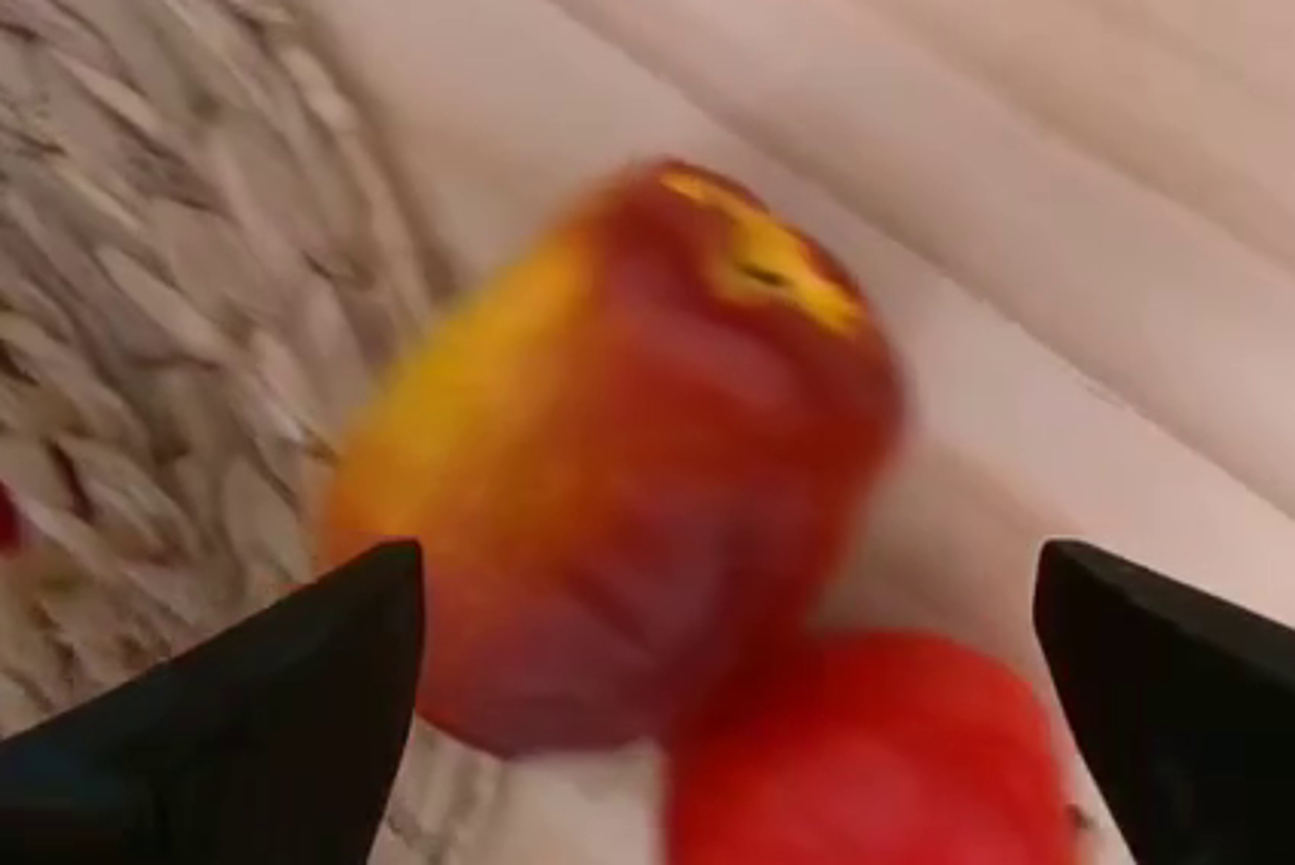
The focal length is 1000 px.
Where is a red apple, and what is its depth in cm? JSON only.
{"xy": [884, 805], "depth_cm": 13.7}
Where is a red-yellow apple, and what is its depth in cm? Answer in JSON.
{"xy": [597, 463], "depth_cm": 12.3}
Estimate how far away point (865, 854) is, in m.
0.136
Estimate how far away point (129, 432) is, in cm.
20.7
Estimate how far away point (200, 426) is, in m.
0.207
